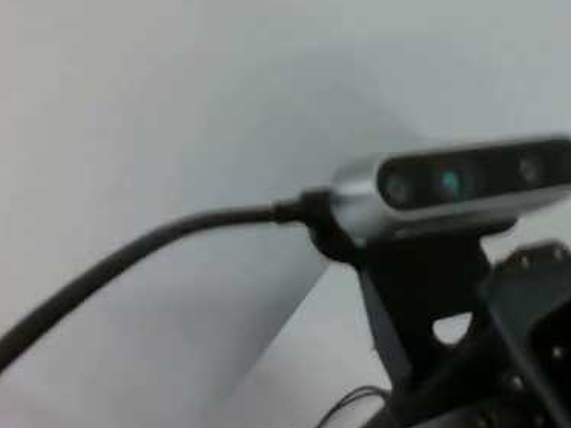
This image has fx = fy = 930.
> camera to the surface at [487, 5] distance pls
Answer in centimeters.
59.0
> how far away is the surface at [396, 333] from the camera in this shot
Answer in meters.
0.247
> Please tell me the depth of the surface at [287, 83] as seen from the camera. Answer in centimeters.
61.6
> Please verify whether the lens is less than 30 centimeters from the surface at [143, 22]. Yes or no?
No
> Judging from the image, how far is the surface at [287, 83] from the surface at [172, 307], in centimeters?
19.1
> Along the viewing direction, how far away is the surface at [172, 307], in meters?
0.690
